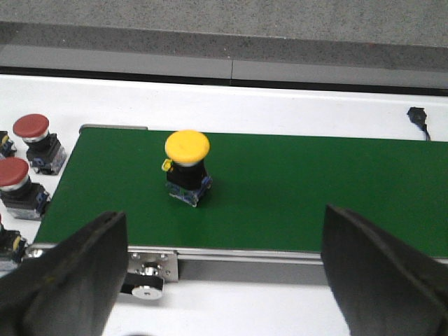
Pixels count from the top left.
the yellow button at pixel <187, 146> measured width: 3.7 centimeters
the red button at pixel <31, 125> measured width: 3.7 centimeters
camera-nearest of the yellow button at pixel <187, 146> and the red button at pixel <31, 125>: the yellow button
